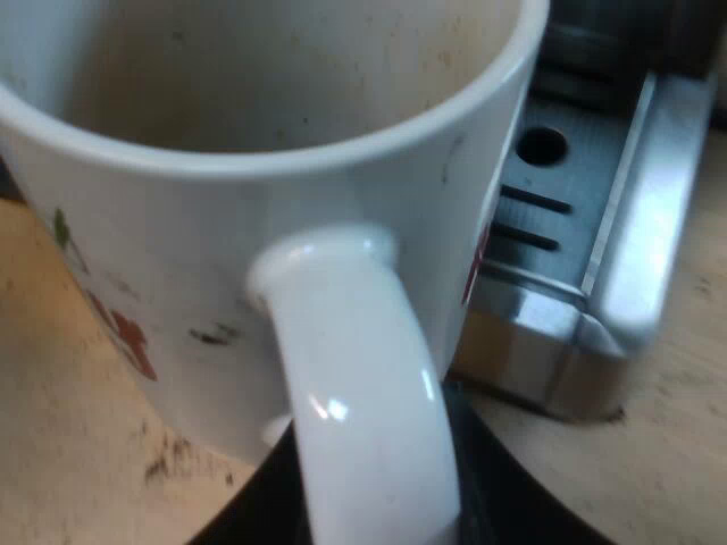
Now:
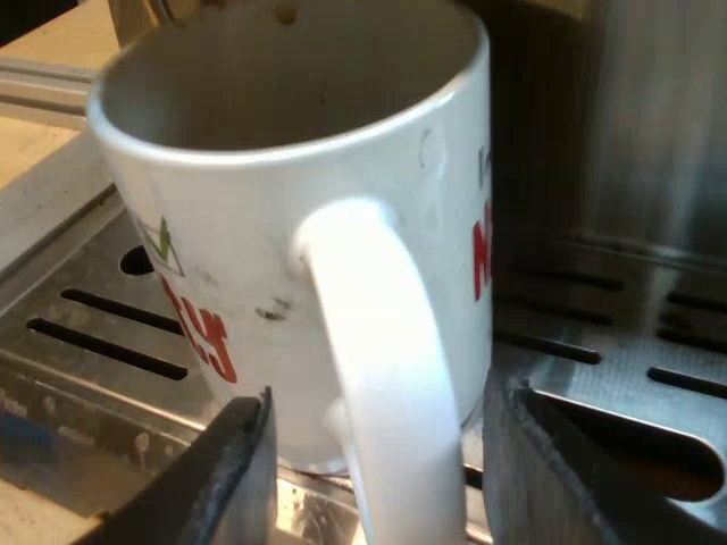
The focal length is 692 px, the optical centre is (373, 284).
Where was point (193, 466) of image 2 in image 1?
on the gripper
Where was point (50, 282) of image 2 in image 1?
out of view
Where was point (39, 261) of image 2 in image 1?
out of view
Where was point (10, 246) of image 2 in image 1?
out of view
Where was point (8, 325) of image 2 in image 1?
out of view
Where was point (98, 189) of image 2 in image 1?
out of view
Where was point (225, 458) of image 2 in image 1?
on the gripper
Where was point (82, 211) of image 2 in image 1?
out of view
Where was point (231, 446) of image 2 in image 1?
on the gripper
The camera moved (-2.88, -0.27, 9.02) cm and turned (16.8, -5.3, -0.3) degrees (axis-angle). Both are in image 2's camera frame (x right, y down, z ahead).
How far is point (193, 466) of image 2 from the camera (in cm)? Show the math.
Same point in image 1: it moves with the camera, so can't triangulate
Estimated depth ≈ 9.2 cm
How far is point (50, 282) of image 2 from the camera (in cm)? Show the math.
Same point in image 1: out of view, so can't triangulate
Estimated depth ≈ 27.9 cm
